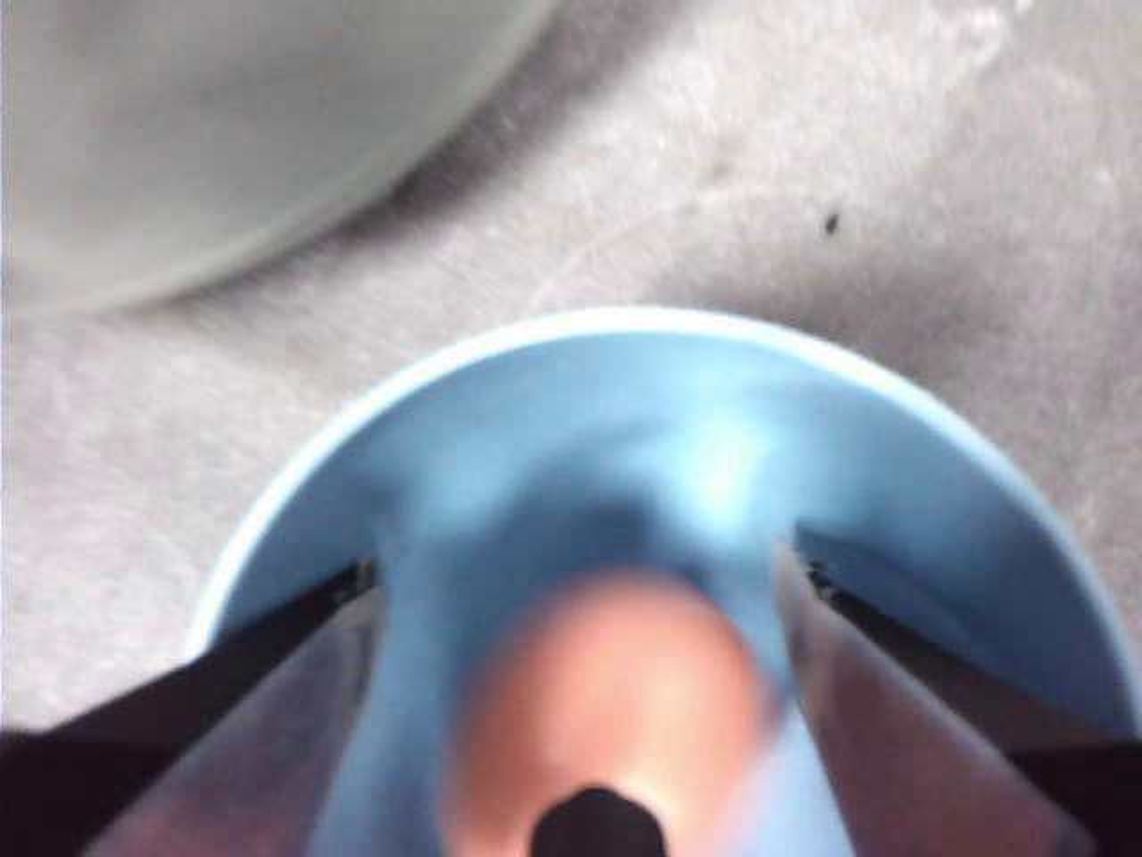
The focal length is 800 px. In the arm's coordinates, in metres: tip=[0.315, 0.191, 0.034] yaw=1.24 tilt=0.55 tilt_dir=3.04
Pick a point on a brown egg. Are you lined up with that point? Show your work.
Brown egg: pixel (616, 713)
Spot straight below the gripper: (584, 581)
Gap right in the picture ≈ 0.006 m
Gap up in the picture ≈ -0.019 m
Picture right, in the arm's axes = (cos(yaw), sin(yaw)) = (cos(1.24), sin(1.24)) = (0.325, 0.946)
Picture up, in the arm's axes = (-sin(yaw), cos(yaw)) = (-0.946, 0.325)
Move = gap right × picture right + gap up × picture up = 0.006 × (0.325, 0.946) + (-0.019) × (-0.946, 0.325) = (0.020, 0.000) m
Target = tip + move = (0.315, 0.191) + (0.020, 0.000) = (0.335, 0.191) m
Length of the move = √(0.020² + 0.000²) = 0.02000 m
Lined up (within 0.02 m)? 0.02000 ≥ 0.02, so no
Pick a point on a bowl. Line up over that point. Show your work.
Bowl: pixel (714, 411)
Spot straight below the gripper: (584, 581)
Gap right in the picture ≈ 0.022 m
Gap up in the picture ≈ 0.026 m
Picture right, in the arm's axes = (cos(yaw), sin(yaw)) = (cos(1.24), sin(1.24)) = (0.325, 0.946)
Picture up, in the arm's axes = (-sin(yaw), cos(yaw)) = (-0.946, 0.325)
Move = gap right × picture right + gap up × picture up = 0.022 × (0.325, 0.946) + 0.026 × (-0.946, 0.325) = (-0.017, 0.029) m
Target = tip + move = (0.315, 0.191) + (-0.017, 0.029) = (0.298, 0.220) m
Length of the move = √((-0.017)² + 0.029²) = 0.034 m
Lined up to begin with (within 0.02 m)? 0.034 ≥ 0.02, so no
